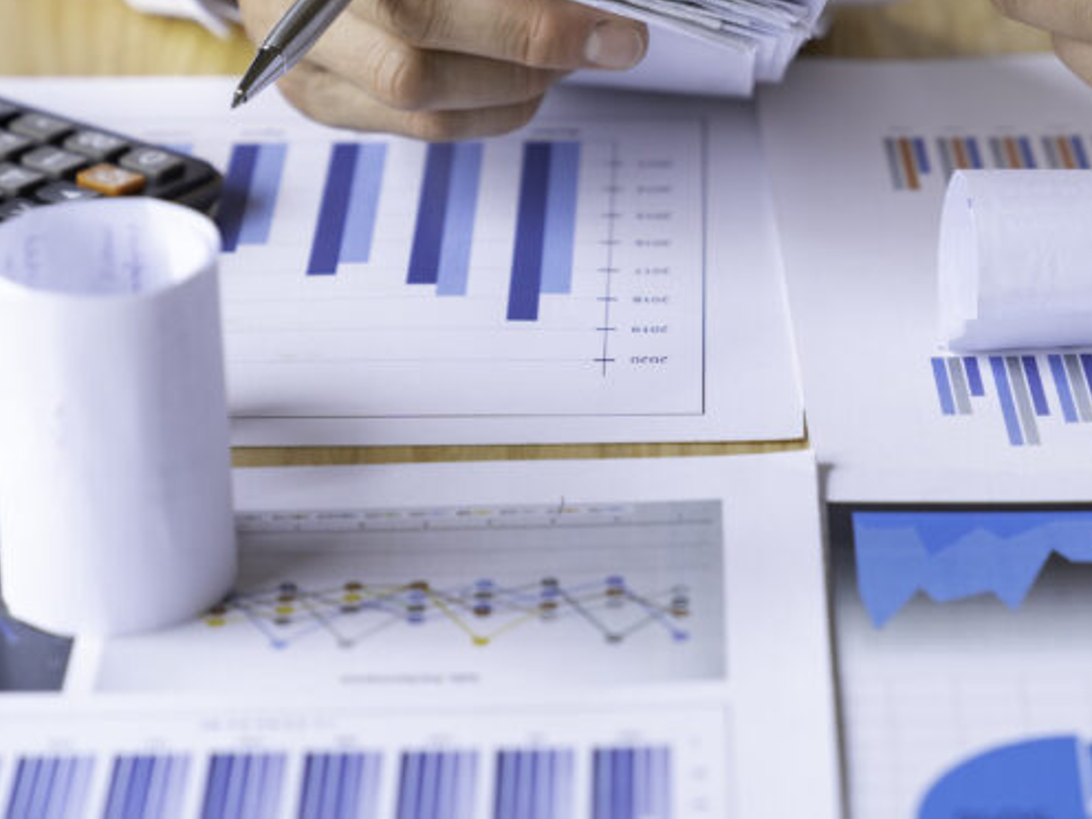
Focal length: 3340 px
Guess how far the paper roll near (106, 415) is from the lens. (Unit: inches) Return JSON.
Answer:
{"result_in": 25}
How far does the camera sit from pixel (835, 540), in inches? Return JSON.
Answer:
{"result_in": 27}
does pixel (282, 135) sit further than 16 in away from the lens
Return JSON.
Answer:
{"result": true}
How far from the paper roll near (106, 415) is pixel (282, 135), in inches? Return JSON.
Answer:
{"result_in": 9}
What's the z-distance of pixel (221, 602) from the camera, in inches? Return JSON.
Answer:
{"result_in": 27}
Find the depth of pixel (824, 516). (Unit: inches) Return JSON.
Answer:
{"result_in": 28}
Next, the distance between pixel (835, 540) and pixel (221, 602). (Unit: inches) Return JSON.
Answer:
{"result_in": 5}
